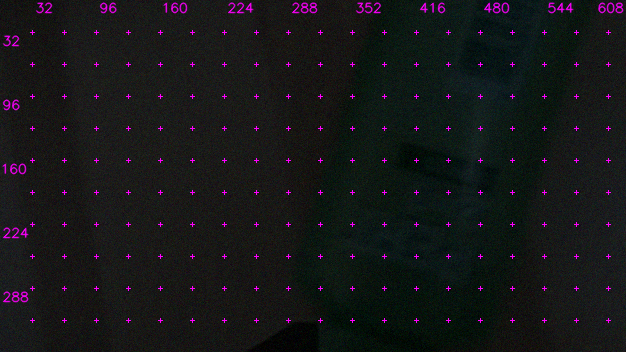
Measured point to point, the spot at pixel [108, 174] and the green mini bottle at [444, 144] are 3.1 inches apart.
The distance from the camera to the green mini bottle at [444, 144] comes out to 4.5 inches.
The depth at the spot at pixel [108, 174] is 6.2 inches.
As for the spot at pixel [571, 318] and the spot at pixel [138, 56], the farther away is the spot at pixel [138, 56].
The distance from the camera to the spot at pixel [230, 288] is 5.8 inches.
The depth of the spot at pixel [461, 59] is 4.6 inches.
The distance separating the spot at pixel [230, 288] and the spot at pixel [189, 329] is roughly 0.5 inches.
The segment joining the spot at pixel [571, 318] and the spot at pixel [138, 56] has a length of 4.2 inches.
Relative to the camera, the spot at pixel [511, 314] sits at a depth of 5.2 inches.
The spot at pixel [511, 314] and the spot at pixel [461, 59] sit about 2.0 inches from each other.
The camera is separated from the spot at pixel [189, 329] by 5.8 inches.
